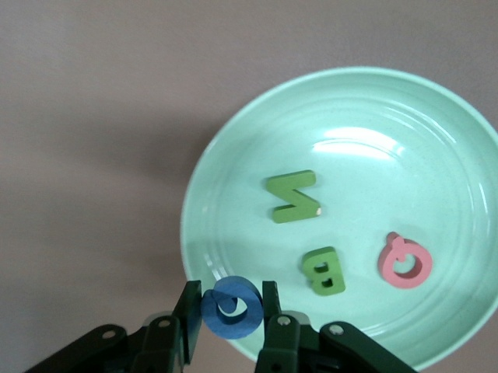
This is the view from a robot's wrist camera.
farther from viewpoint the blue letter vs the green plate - the green plate
